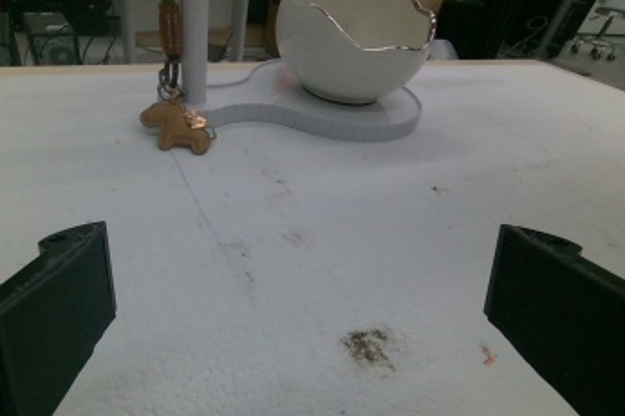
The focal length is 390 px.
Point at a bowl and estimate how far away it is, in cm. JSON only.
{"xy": [344, 53], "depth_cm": 30.2}
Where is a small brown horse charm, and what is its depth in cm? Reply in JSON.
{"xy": [181, 125], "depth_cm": 28.6}
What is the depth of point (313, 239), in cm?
22.4
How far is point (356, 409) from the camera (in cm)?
15.0
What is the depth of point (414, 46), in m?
0.342
